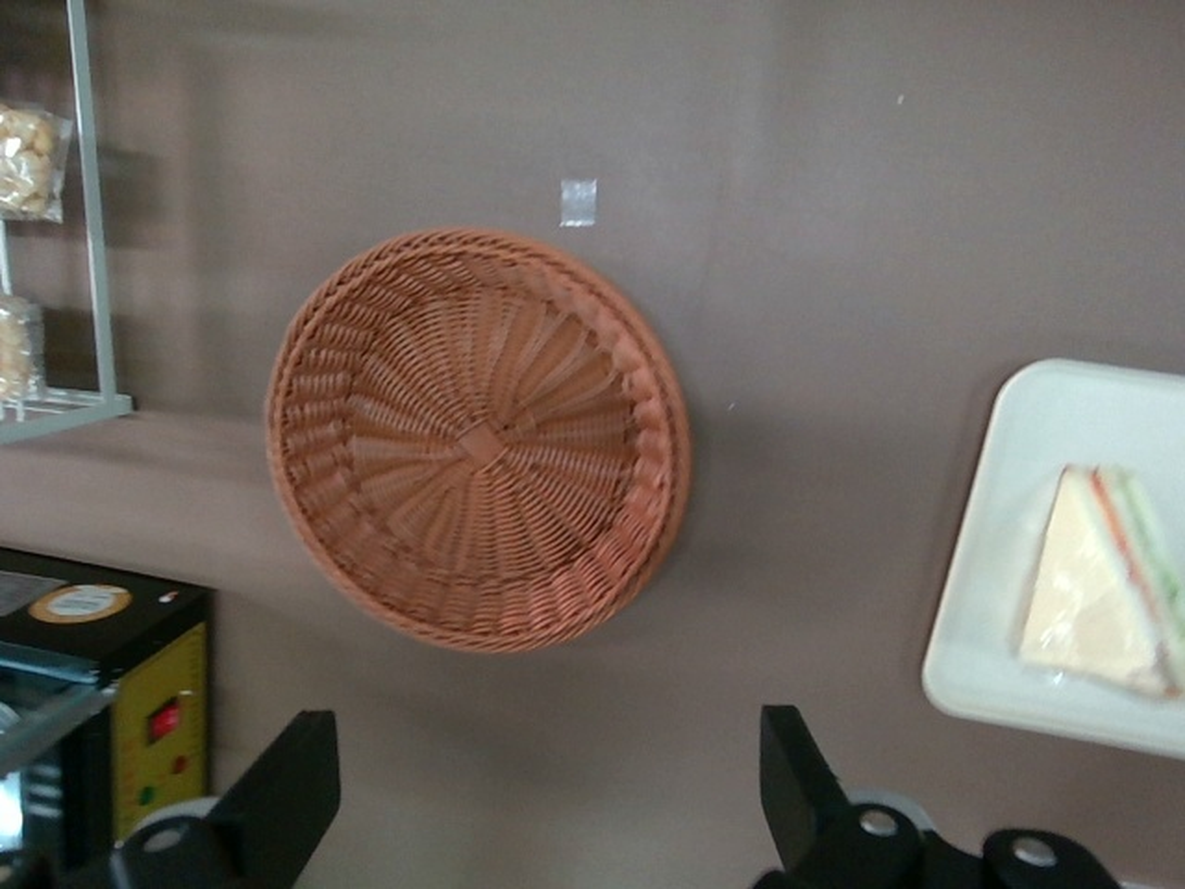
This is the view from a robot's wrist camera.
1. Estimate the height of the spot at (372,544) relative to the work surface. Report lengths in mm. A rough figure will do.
Its height is 26mm.
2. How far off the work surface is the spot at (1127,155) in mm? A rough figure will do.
It's 0mm up.
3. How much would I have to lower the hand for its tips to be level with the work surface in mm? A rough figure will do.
I'd estimate 368mm.
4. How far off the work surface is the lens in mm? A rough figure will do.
It's 512mm up.
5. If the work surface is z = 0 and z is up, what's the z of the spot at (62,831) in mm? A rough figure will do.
Its height is 136mm.
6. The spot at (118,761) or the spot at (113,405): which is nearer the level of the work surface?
The spot at (113,405) is lower.
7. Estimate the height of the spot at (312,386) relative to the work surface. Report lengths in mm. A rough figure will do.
Its height is 45mm.
